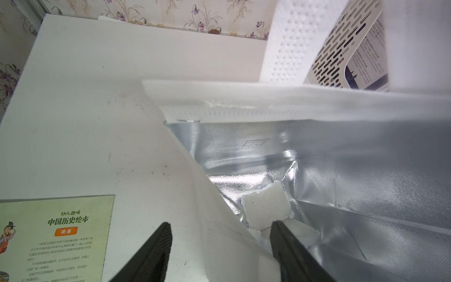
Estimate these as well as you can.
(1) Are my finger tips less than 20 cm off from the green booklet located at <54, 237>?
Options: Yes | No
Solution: No
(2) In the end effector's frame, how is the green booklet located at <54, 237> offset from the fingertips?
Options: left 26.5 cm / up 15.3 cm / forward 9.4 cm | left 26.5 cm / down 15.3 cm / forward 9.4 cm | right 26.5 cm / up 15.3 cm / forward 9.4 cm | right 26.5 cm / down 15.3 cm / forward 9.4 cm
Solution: left 26.5 cm / down 15.3 cm / forward 9.4 cm
